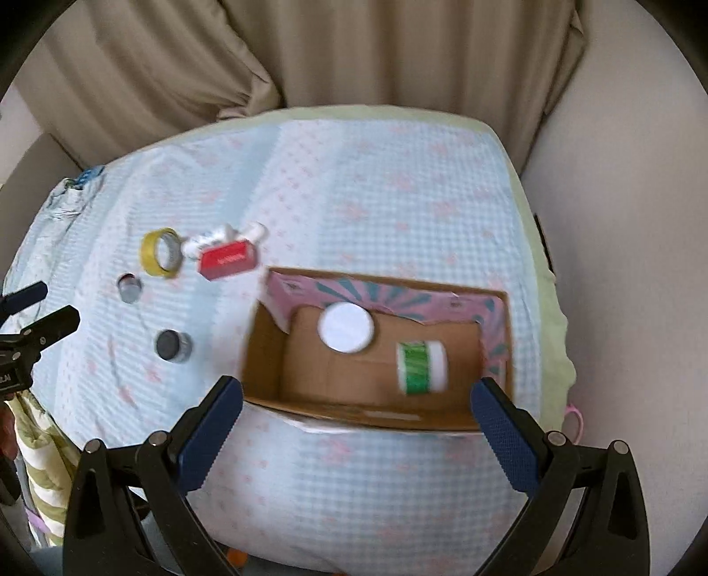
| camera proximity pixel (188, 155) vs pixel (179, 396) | pixel (179, 396) |
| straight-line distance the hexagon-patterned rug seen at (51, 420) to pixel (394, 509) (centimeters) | not found |
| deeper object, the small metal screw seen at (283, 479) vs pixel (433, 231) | no small metal screw in this image |
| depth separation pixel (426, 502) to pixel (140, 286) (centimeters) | 16.6 |
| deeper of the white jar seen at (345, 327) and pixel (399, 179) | pixel (399, 179) |
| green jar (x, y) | (421, 366) |
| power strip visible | no |
